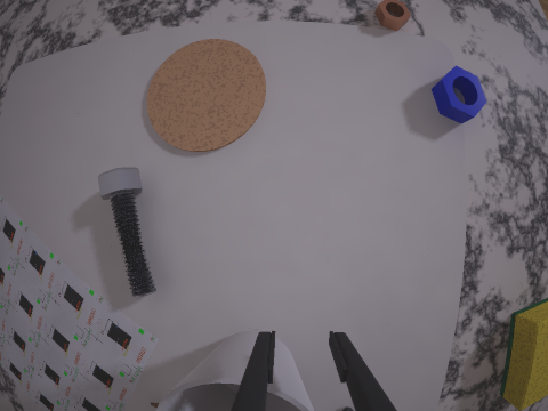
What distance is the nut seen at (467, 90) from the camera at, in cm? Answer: 19.3 cm
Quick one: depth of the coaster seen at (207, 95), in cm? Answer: 20.7 cm
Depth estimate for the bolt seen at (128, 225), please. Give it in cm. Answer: 18.8 cm
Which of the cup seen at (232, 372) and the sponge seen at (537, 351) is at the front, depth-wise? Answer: the cup
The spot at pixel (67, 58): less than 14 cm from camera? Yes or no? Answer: no
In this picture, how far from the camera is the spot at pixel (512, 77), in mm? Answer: 200 mm
